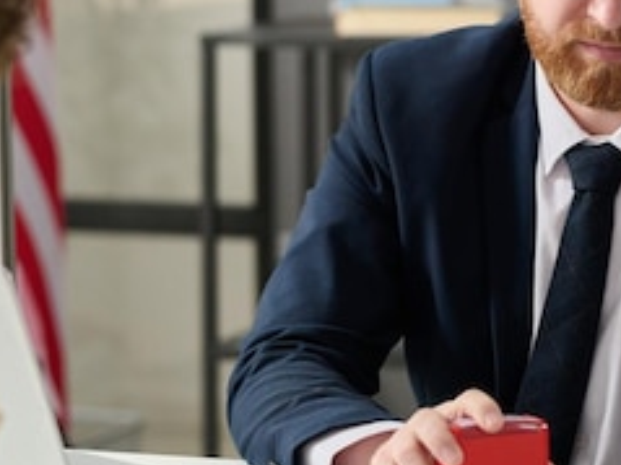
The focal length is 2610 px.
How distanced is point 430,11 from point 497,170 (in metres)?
1.93

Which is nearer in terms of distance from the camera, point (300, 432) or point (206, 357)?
point (300, 432)

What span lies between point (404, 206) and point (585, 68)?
23 centimetres

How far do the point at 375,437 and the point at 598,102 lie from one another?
44cm

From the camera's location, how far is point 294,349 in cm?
241

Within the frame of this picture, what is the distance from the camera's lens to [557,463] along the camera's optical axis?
239cm

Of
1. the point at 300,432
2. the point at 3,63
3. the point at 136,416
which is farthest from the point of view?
the point at 136,416

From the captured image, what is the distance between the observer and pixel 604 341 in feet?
7.89

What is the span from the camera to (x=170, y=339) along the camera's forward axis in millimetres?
5078

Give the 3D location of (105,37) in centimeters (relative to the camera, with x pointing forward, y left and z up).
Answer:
(502, 39, 37)

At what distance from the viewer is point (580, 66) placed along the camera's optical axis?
239 centimetres

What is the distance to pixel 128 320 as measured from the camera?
509 cm

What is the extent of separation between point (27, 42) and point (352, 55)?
3.31 m

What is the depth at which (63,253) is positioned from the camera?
4575 mm

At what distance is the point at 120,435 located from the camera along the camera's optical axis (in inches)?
175

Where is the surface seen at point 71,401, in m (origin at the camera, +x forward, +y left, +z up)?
(5.06, 0.46, -0.33)

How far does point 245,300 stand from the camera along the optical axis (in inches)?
196

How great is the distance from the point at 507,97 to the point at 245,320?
2.49 metres

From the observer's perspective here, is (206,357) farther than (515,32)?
Yes

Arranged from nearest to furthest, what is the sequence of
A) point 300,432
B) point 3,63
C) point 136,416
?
point 3,63
point 300,432
point 136,416

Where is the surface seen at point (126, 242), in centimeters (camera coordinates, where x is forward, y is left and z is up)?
(508, 36, -2)

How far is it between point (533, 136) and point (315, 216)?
0.22 metres

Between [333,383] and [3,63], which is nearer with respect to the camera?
[3,63]
